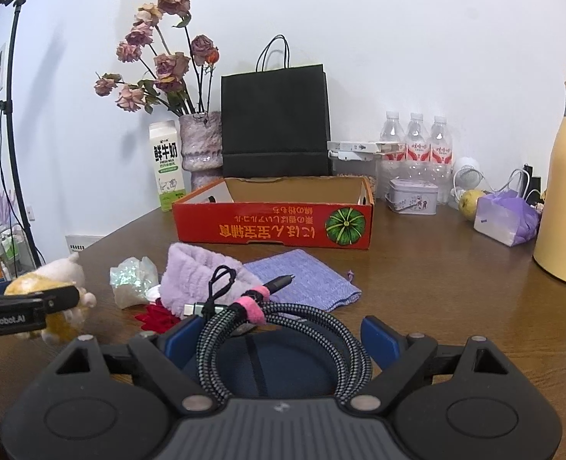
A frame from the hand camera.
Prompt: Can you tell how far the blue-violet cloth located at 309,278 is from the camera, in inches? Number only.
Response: 13.1

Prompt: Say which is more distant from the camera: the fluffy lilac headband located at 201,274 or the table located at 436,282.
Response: table

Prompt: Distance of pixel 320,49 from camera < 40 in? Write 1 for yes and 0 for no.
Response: 1

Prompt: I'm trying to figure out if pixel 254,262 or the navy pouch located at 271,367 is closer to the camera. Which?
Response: navy pouch located at 271,367

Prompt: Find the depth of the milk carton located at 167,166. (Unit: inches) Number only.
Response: 26.5

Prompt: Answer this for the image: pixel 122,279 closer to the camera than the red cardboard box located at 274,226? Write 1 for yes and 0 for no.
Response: 1

